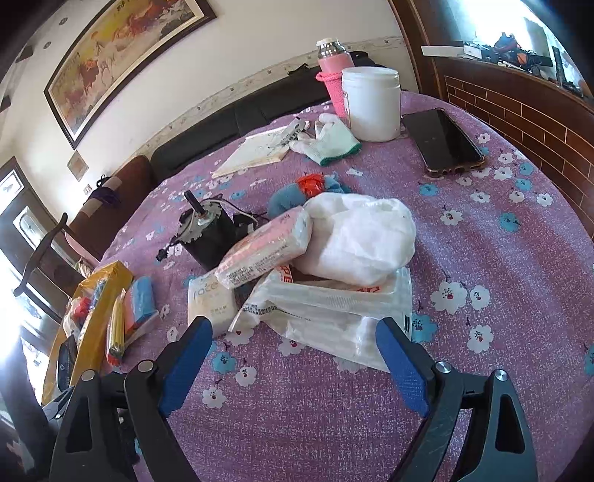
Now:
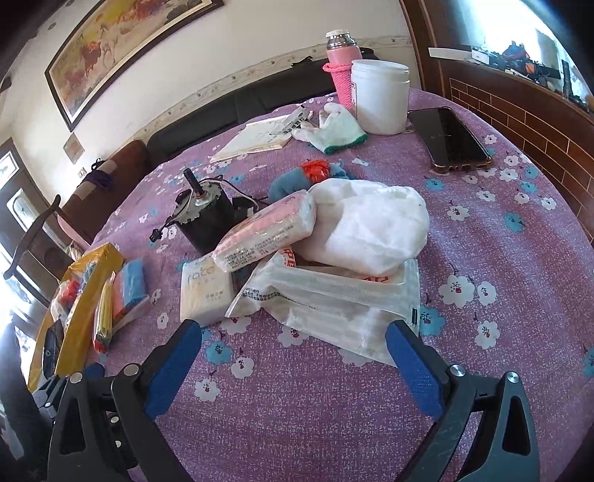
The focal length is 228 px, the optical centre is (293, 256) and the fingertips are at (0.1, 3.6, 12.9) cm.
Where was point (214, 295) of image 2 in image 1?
[218, 310]
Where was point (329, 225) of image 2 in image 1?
[323, 240]
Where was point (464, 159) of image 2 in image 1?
[458, 161]
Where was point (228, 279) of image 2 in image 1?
[231, 295]
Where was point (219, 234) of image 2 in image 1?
[222, 251]
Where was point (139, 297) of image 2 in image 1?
[148, 313]
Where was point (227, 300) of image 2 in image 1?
[230, 314]
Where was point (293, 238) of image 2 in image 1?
[288, 257]
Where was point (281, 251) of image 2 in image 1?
[278, 268]
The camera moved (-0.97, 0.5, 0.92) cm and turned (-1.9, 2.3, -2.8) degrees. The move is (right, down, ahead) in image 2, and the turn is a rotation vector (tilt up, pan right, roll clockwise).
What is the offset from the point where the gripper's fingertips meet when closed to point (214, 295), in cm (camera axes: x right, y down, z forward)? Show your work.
Match in image 1: (218, 310)
Lens distortion: small
Without the rotation = (218, 310) rotated by (1.9, -2.3, 2.8) degrees = (206, 299)
Disparity in x = 206 − 214 = -8 px, too small to triangulate
Depth ≈ 16.0 cm
Right of the camera ≈ -5.9 cm
Down from the camera ≈ 2.9 cm
Offset = (right, down, depth) − fingertips = (-5.9, 2.9, 16.0) − (0.1, 3.6, 12.9) = (-6.0, -0.7, 3.1) cm
Between the fingers? no
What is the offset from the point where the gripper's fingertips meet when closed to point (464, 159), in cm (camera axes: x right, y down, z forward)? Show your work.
Match in image 1: (458, 161)
Lens distortion: too large to triangulate
Depth ≈ 17.9 cm
Right of the camera ≈ 18.6 cm
Down from the camera ≈ -10.5 cm
Offset = (right, down, depth) − fingertips = (18.6, -10.5, 17.9) − (0.1, 3.6, 12.9) = (18.5, -14.1, 5.0) cm
Between the fingers? no
